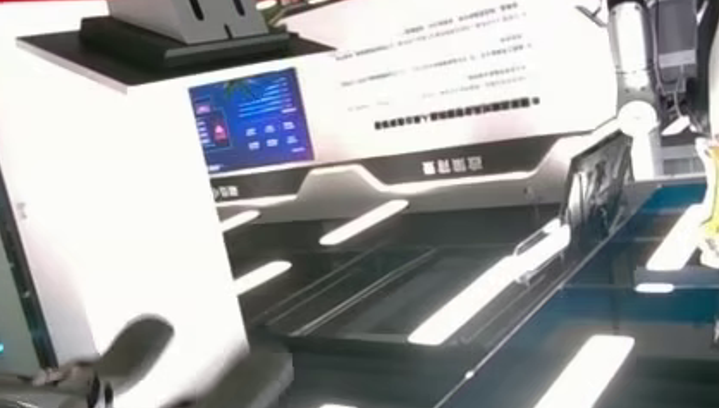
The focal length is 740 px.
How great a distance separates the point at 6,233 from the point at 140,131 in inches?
30.65

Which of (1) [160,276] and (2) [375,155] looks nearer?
(1) [160,276]

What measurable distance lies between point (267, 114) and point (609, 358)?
424.5 cm

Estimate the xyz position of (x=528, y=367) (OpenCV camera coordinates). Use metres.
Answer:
(0.784, 0.773, 3.564)

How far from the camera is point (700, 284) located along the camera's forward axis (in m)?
3.587

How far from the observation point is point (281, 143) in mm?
6894

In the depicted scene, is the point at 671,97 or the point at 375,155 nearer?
the point at 671,97

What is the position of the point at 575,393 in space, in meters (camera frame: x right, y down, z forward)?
(0.860, 0.767, 3.070)

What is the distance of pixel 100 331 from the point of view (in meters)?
3.131

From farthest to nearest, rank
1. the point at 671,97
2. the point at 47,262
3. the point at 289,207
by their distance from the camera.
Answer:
the point at 289,207 → the point at 47,262 → the point at 671,97

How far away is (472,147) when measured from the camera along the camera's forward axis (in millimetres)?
6638

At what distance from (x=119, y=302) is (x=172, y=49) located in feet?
7.631

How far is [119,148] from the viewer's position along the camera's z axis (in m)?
3.281

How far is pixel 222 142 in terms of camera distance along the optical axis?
6.864 meters

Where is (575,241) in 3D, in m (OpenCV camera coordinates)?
(1.328, 0.245, 4.826)

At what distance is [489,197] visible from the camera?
6.432m

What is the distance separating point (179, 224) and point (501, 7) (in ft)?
12.660

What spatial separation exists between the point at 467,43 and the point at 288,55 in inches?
212.56

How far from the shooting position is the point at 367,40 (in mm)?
6786

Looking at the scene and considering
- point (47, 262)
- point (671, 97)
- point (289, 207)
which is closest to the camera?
point (671, 97)

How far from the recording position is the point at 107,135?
3232 mm

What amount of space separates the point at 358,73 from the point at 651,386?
430.7 centimetres
